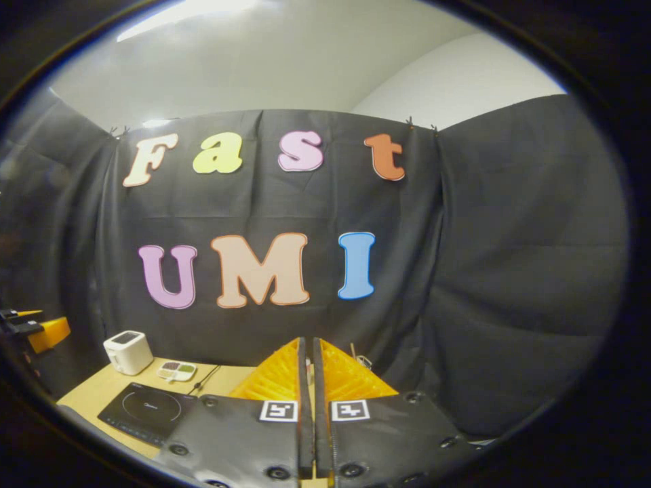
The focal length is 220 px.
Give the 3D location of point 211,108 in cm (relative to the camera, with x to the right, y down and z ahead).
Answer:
(-135.0, -192.9, 191.1)

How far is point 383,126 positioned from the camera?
99.5cm

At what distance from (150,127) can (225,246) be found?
960mm

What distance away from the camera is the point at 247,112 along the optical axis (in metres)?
0.88

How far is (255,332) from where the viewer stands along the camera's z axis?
808 millimetres

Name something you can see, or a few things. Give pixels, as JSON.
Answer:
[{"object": "cooktop", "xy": [146, 410]}]

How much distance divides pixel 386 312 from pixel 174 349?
1.01 meters

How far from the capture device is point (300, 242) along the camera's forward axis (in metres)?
0.87

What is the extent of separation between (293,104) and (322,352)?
2856 mm

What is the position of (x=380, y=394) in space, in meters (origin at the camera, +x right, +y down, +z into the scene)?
(0.027, 0.076, 0.073)

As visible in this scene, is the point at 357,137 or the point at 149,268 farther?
the point at 357,137

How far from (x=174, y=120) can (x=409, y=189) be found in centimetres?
131.9

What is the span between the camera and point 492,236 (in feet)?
2.26

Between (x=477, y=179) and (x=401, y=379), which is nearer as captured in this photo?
(x=477, y=179)

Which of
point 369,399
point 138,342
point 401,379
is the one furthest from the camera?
point 401,379

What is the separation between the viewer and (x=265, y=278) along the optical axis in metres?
0.83

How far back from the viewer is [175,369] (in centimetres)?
62.0

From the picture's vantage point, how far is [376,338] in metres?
0.94
